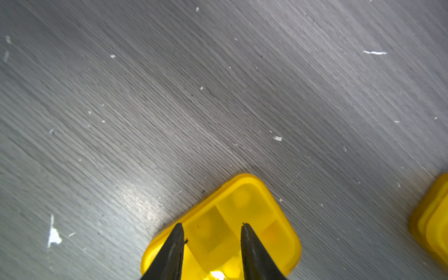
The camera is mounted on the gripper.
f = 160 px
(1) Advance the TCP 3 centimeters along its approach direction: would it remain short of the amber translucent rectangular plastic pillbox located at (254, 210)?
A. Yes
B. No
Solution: B. No
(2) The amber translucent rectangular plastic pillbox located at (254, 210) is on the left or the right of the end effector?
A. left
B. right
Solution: B. right
